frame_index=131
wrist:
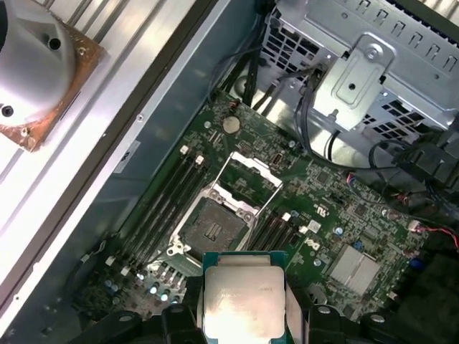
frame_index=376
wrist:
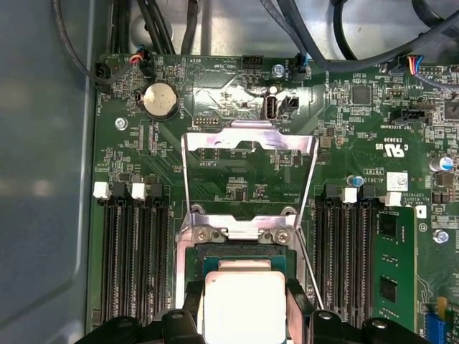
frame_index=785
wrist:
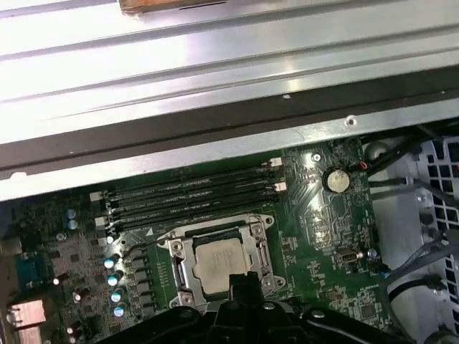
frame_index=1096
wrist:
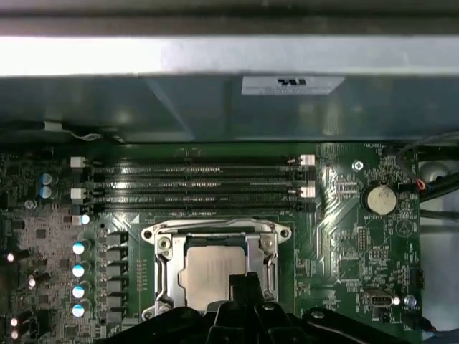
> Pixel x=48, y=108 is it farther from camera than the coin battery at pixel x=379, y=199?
No
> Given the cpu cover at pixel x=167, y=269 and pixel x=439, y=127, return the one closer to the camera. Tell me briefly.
Pretty sure it's pixel x=439, y=127.
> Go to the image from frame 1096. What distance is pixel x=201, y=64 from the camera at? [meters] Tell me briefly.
Depth: 0.049 metres.
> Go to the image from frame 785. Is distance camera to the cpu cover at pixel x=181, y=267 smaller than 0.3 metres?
Yes
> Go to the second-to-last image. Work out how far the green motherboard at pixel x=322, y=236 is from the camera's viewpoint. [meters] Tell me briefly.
I'd say 0.253 metres.
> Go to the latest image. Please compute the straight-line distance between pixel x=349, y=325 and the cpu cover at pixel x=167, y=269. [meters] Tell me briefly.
Approximately 0.123 metres.
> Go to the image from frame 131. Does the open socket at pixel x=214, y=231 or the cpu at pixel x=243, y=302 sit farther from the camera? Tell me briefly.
The open socket is more distant.
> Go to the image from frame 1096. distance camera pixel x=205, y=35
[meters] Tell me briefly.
I'd estimate 0.049 metres.
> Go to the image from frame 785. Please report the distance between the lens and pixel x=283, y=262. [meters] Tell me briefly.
Estimated at 0.251 metres.
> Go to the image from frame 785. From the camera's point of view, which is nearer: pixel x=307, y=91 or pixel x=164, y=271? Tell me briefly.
Pixel x=307, y=91, it seems.
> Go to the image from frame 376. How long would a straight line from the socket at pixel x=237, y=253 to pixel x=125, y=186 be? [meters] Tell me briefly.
About 0.071 metres apart.
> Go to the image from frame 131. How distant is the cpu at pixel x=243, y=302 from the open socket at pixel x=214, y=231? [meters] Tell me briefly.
Straight line: 0.180 metres.
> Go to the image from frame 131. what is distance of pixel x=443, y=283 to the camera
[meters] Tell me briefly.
Approximately 0.275 metres.
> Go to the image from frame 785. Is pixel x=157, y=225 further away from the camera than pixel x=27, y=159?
Yes
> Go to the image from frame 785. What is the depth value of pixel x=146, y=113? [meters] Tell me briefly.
Pixel x=146, y=113 sits about 0.270 metres away.
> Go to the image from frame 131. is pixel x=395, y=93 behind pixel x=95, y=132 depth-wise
No
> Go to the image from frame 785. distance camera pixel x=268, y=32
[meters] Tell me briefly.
Around 0.273 metres.
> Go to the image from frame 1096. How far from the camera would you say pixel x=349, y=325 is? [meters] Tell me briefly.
Approximately 0.101 metres.
